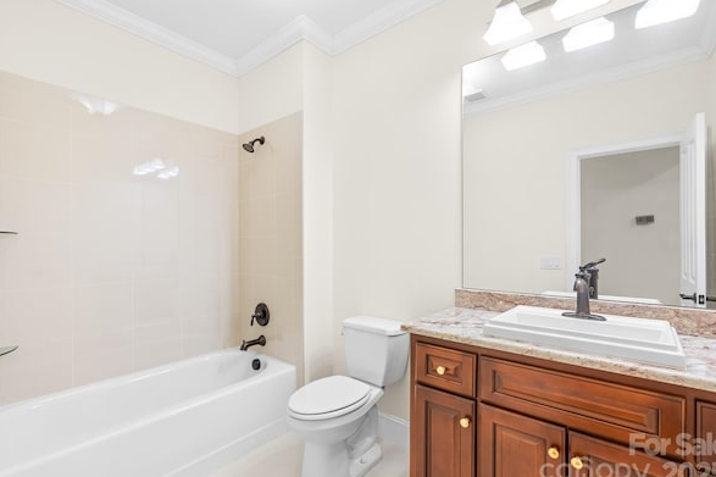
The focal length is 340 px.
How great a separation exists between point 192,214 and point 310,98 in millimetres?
1177

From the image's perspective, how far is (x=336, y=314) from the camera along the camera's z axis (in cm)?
241

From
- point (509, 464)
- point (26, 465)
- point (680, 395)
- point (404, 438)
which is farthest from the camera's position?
point (404, 438)

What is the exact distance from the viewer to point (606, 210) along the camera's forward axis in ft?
4.63

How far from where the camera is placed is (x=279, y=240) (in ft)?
7.91

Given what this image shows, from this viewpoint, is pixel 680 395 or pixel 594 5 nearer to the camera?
pixel 680 395

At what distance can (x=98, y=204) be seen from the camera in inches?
80.7

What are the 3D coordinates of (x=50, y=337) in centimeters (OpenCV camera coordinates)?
(-167, 54, 187)

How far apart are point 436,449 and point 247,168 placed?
2289 mm

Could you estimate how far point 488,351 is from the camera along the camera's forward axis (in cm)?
116

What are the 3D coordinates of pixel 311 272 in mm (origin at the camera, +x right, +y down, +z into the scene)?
(-313, 234, 2301)

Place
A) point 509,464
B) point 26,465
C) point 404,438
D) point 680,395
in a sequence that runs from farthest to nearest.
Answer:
point 404,438, point 26,465, point 509,464, point 680,395

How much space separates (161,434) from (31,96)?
1.88 m

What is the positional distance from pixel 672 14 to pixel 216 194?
2692 mm

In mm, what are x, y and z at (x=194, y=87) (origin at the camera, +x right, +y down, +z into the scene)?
(-1185, -1095, 2505)

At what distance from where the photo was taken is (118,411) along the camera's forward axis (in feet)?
6.61

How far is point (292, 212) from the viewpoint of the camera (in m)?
2.33

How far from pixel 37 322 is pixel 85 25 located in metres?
1.70

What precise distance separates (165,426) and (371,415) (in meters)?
1.09

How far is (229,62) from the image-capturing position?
8.70 ft

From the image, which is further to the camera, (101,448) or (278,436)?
(278,436)

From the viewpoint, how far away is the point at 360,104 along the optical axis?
7.45 feet
